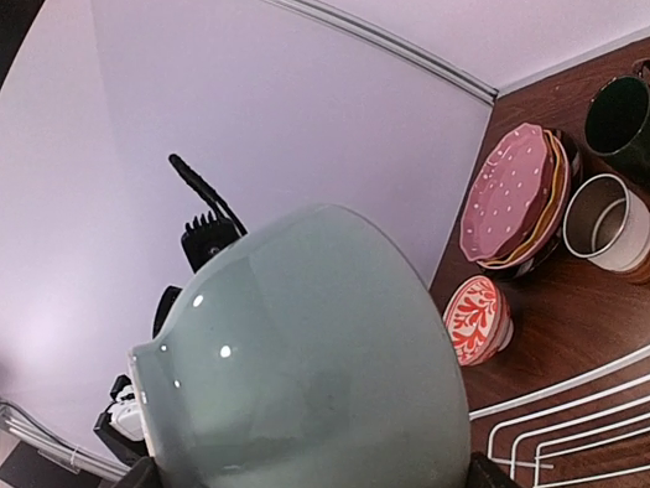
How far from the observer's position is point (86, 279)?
696mm

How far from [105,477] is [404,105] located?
977 mm

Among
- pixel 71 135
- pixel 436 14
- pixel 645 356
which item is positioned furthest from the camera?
pixel 71 135

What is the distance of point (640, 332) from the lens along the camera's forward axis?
0.297 metres

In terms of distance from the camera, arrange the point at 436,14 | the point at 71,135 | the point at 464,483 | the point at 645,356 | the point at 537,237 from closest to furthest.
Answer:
the point at 464,483 → the point at 645,356 → the point at 537,237 → the point at 436,14 → the point at 71,135

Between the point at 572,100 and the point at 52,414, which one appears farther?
the point at 52,414

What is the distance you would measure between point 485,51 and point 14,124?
901mm

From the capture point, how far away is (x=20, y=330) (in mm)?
674

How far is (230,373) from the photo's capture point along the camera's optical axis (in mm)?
87

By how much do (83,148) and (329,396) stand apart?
773 millimetres

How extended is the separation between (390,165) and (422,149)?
76 mm

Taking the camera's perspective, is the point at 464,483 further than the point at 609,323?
No

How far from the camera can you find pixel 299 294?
96mm

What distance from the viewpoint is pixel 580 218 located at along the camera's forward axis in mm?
345

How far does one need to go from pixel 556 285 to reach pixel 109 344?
74.5cm

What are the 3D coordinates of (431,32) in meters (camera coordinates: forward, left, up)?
(0.686, -0.196, 0.385)

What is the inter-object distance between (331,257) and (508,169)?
20.14 inches

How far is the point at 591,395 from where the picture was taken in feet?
1.062

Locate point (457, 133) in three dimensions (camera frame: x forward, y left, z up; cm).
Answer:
(80.2, -26.8, 22.4)

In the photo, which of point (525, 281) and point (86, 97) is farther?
point (86, 97)

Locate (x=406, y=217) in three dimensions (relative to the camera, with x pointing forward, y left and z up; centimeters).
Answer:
(79.2, -15.6, 5.1)

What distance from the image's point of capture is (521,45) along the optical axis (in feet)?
1.948

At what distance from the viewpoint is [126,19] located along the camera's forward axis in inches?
26.54
